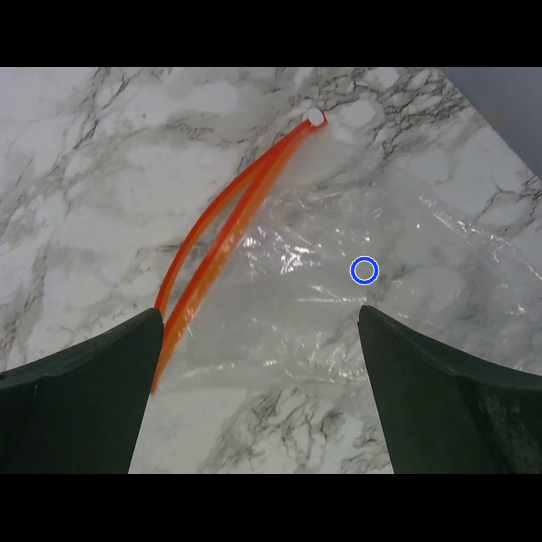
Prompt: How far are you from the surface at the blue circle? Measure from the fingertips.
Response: 0.165 metres

